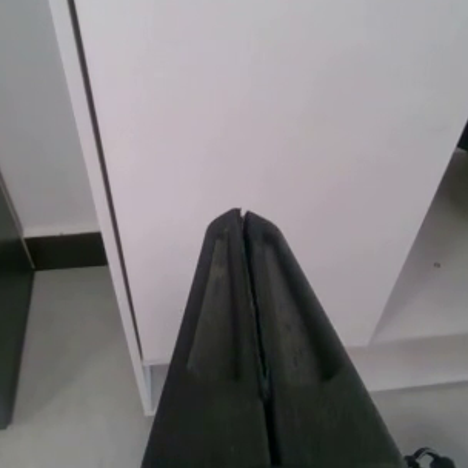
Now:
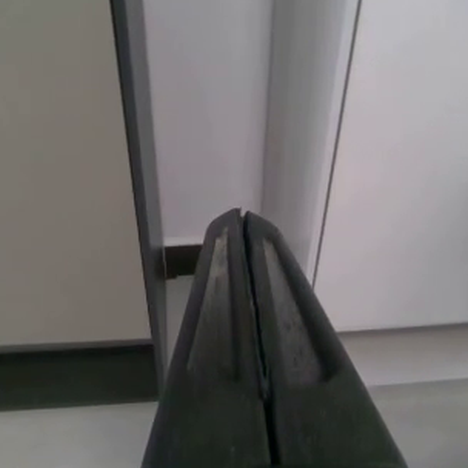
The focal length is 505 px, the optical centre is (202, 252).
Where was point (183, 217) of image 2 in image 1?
[38, 207]
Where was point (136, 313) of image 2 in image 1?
out of view
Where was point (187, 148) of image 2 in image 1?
[23, 128]
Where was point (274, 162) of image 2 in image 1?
hidden
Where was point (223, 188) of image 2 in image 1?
[80, 173]
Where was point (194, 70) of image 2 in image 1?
[8, 33]
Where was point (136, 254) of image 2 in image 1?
out of view
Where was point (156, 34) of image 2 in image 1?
out of view
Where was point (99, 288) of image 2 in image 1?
out of view
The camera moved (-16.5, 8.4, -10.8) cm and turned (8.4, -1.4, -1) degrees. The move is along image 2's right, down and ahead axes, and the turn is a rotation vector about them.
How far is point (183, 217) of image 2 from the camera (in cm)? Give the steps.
In image 1: (38, 207)
Lens distortion: small
Without the rotation = (38, 207) rotated by (-8.4, 1.4, 1) degrees = (52, 279)
Shift in x = 52 - 183 = -131 px
Pixels from centre = 52 - 202 = -150 px
Depth = (focal length * move right - pixels from centre * move ahead) / shift = (505 * (-16.5) - (-150) * (-10.8)) / (-131) = (-8332.5 - 1620) / (-131) = -9952.5 / (-131) = 76.0 cm
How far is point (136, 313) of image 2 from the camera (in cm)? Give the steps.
In image 1: out of view, so can't triangulate
Depth ~ 53.3 cm
